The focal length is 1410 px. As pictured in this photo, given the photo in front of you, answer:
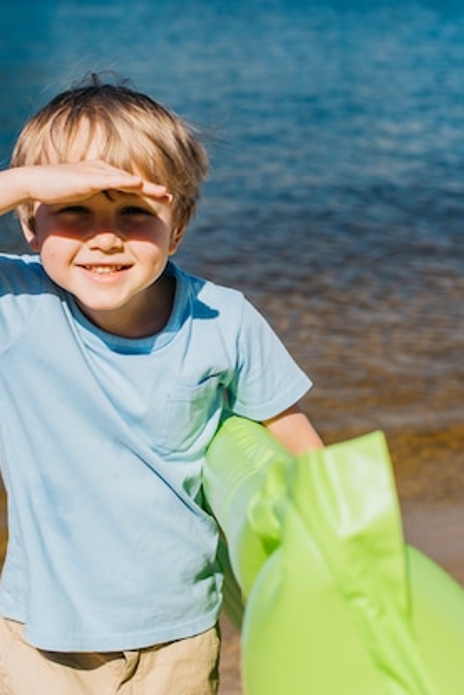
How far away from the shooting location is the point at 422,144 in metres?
15.0

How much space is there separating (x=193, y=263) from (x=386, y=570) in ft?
24.9

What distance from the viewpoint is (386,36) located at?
35291 millimetres

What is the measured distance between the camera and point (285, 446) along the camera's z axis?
194 cm

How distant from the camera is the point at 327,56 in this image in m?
28.4

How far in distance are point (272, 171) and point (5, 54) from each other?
17.4 metres

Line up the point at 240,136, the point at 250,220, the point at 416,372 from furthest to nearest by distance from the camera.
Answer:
the point at 240,136
the point at 250,220
the point at 416,372

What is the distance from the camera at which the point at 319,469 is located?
1297mm

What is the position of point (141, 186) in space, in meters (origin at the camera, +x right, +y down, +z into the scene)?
(-0.11, -0.20, 1.73)

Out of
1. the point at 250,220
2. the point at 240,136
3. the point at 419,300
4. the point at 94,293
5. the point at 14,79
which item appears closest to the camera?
the point at 94,293

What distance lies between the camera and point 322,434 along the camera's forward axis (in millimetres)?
5426

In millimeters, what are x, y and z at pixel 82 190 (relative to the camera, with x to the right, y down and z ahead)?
(-179, -189, 1691)

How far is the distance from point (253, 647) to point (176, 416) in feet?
1.62

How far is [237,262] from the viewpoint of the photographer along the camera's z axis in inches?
349

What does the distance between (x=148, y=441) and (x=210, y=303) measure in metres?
0.21

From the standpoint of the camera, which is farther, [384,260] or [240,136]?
[240,136]

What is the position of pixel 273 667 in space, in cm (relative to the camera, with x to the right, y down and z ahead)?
(4, 31, 137)

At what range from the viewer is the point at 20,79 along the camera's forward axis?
22.8 meters

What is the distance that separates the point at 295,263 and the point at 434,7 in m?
47.8

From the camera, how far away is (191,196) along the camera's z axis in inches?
75.1

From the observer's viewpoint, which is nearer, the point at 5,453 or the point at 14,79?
the point at 5,453

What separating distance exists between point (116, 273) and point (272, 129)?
14.7 meters

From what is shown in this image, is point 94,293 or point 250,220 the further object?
point 250,220
